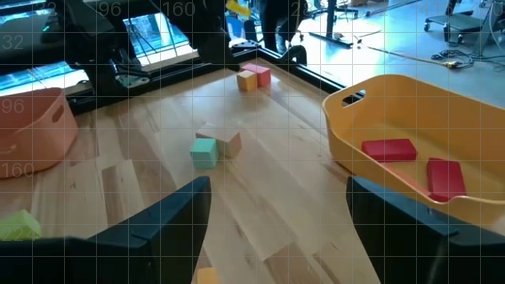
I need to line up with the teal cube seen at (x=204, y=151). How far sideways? Roughly 0.081 m left for the teal cube seen at (x=204, y=151).
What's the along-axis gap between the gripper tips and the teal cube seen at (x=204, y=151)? 0.220 m or so.
